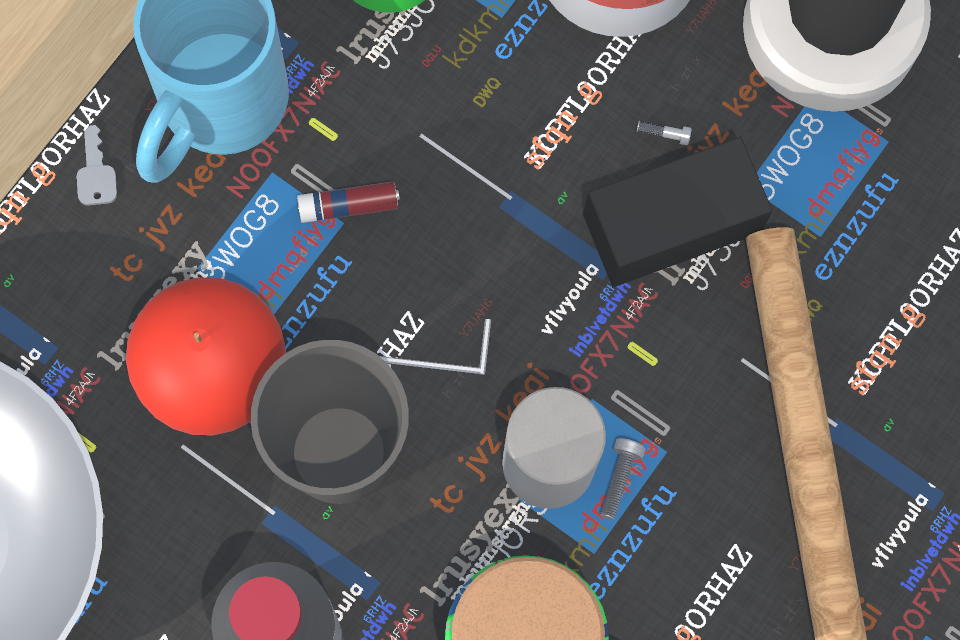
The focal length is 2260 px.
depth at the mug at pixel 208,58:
1.168 meters.
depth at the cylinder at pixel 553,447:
1.049 meters.
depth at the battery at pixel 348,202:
1.141 meters.
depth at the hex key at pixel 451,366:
1.134 meters.
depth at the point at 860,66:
1.140 meters.
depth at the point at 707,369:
1.139 meters.
